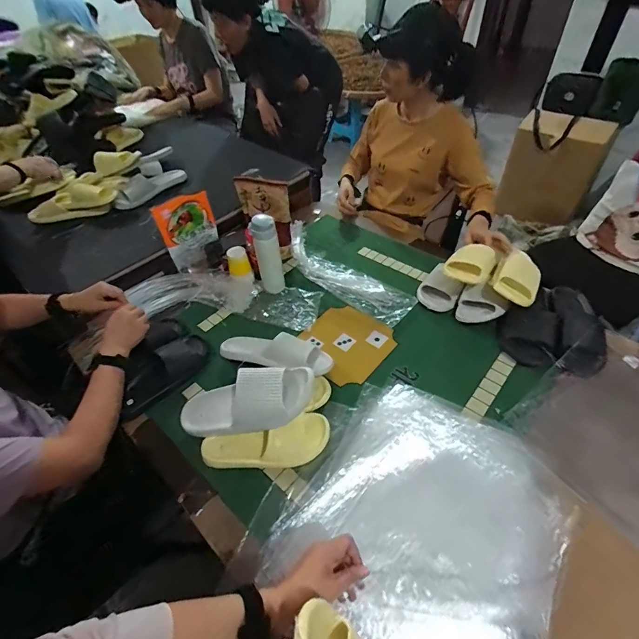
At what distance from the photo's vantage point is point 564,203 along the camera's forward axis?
190.6cm

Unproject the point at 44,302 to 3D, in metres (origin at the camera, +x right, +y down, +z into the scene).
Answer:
(-0.599, -0.037, 0.804)

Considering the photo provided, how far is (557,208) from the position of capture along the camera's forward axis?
75.87 inches

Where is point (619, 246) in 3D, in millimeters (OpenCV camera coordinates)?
(1040, -254, 1275)

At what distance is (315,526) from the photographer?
0.606m

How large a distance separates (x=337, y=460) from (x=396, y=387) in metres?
0.205

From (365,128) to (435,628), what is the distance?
1.288 m

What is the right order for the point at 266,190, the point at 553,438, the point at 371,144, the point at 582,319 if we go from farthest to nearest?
the point at 371,144 > the point at 266,190 > the point at 582,319 > the point at 553,438

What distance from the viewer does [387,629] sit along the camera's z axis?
51.6cm

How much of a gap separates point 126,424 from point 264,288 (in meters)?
0.474

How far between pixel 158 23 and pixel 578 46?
194.9cm

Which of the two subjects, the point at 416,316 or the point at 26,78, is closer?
the point at 416,316

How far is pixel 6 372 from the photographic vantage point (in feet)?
2.759

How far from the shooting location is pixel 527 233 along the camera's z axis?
1.835 metres

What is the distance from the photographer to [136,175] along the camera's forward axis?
1175 mm

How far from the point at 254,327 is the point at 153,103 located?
1360 millimetres

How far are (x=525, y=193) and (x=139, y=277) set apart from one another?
1.865 m

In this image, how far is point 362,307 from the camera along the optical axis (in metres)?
0.966

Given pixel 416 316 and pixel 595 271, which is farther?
pixel 595 271

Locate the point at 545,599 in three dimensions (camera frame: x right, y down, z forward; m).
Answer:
(0.319, 0.396, 0.520)

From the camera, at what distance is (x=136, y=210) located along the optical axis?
1.170 metres

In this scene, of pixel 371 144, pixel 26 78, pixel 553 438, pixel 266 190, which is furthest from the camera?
pixel 26 78

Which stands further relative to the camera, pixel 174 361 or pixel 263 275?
pixel 263 275
